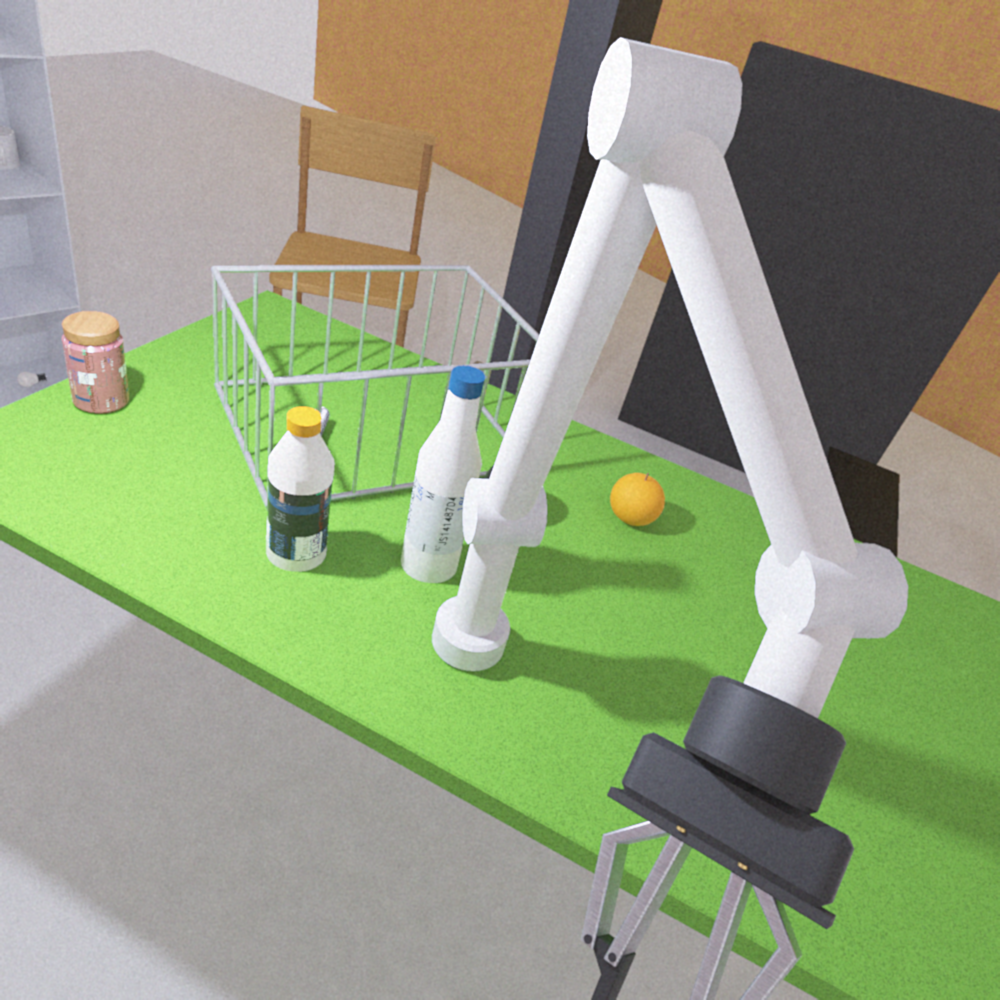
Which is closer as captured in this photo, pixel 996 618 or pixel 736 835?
pixel 736 835

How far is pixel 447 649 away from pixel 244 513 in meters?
0.278

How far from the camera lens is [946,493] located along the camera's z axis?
305.9 centimetres

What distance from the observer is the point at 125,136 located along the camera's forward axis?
14.028 feet

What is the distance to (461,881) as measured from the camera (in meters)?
1.472

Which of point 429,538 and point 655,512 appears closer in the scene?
point 429,538

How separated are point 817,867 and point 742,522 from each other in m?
0.663

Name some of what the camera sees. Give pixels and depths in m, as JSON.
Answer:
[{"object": "jar", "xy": [95, 362], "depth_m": 0.843}]

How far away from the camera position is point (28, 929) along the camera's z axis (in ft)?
4.149

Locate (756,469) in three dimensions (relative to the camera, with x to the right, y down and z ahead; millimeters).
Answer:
(136, -16, 405)

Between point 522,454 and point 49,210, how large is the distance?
211.9 cm

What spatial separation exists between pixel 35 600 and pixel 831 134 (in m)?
2.447

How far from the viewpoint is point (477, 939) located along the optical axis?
1.397 metres

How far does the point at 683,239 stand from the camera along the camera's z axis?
381 millimetres

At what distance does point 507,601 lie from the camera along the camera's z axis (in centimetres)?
79.1

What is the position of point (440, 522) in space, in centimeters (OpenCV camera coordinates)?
(-5.7, 2.2, 73.7)

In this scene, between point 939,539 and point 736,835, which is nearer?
point 736,835

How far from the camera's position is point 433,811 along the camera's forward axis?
157.1 centimetres
